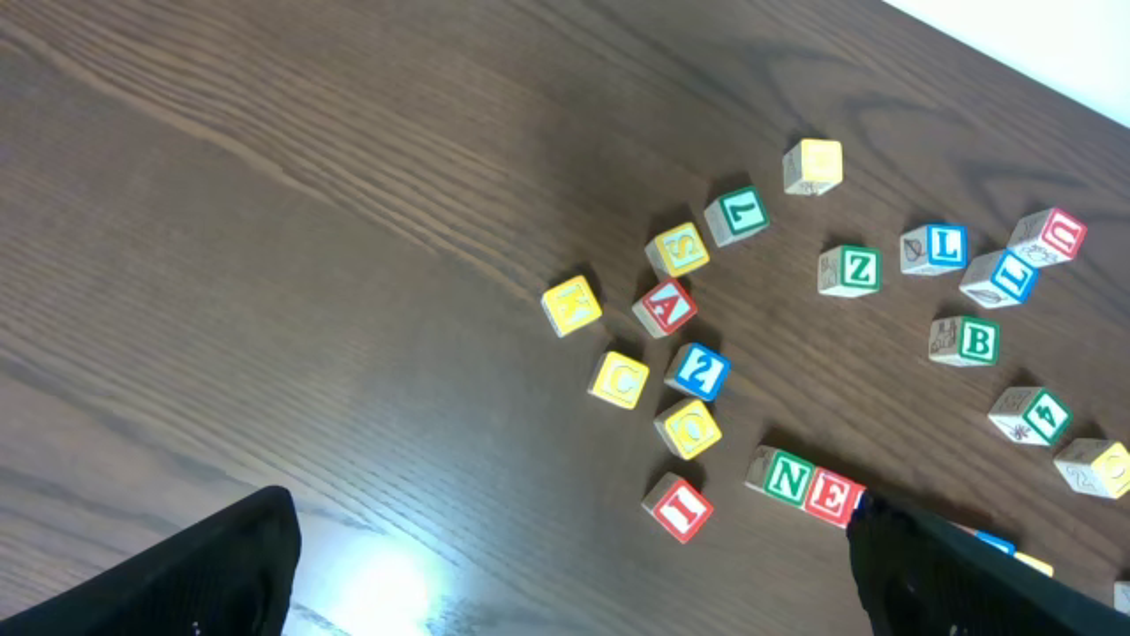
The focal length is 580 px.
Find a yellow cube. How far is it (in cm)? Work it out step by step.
Pixel: (622, 373)
Edges: (597, 371), (641, 389)
Apparent span = √((641 - 597)² + (389 - 371)²) = 48 px
True span ≈ 3.1 cm
Distance from the camera = focal length × true span / apparent span = 580 × 3.1 / 48 = 37.5 cm
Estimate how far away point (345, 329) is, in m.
0.390
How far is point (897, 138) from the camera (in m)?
0.449
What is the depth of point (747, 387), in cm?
41.2
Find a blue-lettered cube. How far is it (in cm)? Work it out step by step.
Pixel: (696, 371)
Edges: (673, 359), (722, 384)
Apparent span = √((722 - 673)² + (384 - 359)²) = 55 px
True span ≈ 3.6 cm
Distance from the camera = focal length × true span / apparent span = 580 × 3.6 / 55 = 38.0 cm
